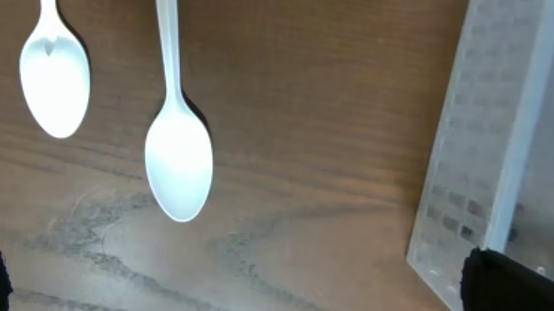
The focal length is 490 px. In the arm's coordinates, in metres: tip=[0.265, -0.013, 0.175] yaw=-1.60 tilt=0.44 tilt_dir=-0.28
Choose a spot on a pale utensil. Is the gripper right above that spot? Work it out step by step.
Pale utensil: at (177, 138)
Where the gripper would land: (191, 151)
Gap right in the image ≈ -0.008 m
Gap up in the image ≈ 0.008 m
Image right, in the arm's axes = (cos(yaw), sin(yaw)) = (cos(-1.60), sin(-1.60)) = (-0.029, -1.000)
Image up, in the arm's axes = (-sin(yaw), cos(yaw)) = (1.000, -0.029)
Move = gap right × image right + gap up × image up = -0.008 × (-0.029, -1.000) + 0.008 × (1.000, -0.029) = (0.008, 0.008) m
Target = tip + move = (0.265, -0.013) + (0.008, 0.008) = (0.273, -0.005) m
Distance to move = √(0.008² + 0.008²) = 0.011 m
Lined up (within 0.02 m)? 0.011 < 0.02, so yes
